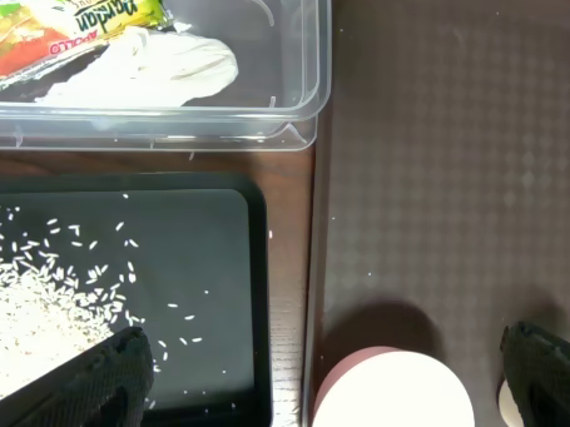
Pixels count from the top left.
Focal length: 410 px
[request] Would turning the camera left swing it toward or away from the snack wrapper seen at (x=51, y=33)?
[reply] Toward.
[request] Looking at this photo's reflection in a mirror, which side of the picture is the white bowl seen at (x=390, y=390) on, right or left?
[reply] Left.
